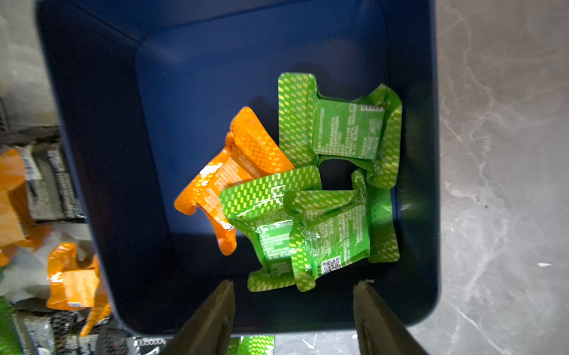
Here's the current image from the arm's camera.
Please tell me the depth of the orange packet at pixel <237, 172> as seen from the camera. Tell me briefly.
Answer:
146 millimeters or so.
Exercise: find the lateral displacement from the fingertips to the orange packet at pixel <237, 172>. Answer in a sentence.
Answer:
It comes to 38 millimeters left.
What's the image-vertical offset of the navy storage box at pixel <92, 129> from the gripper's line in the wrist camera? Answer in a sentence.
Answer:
You need 59 millimeters up.
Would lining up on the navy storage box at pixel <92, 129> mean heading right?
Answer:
No
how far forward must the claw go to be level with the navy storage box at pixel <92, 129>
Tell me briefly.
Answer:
Something like 55 millimeters.
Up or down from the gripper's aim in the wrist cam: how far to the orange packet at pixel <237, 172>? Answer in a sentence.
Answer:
It's 26 millimeters up.
